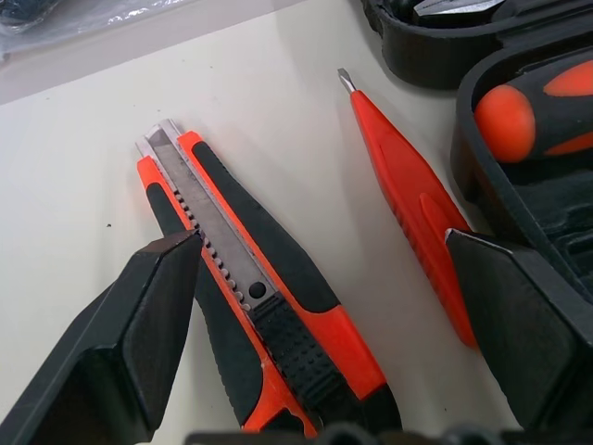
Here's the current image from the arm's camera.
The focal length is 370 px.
Operator: What's the distance from my viewpoint to the spot at pixel x=175, y=344 (millimeters)?
Robot: 82
Operator: Depth check: which is nearer the camera, the spot at pixel x=287, y=213 or the spot at pixel x=277, y=418?
Robot: spot at pixel x=277, y=418
Operator: Distance of the spot at pixel x=175, y=344 relative to the spot at pixel x=287, y=213 (millimeters)?
Robot: 64
Operator: Find the distance between the spot at pixel x=381, y=171 and the camera. (Unit: millimeters)
Robot: 126
Operator: So is the spot at pixel x=221, y=375 further from the camera than 200 millimeters, would you say?
Robot: nope
Operator: So how far away from us is the spot at pixel x=536, y=424 in this picture (millimeters)?
Robot: 66
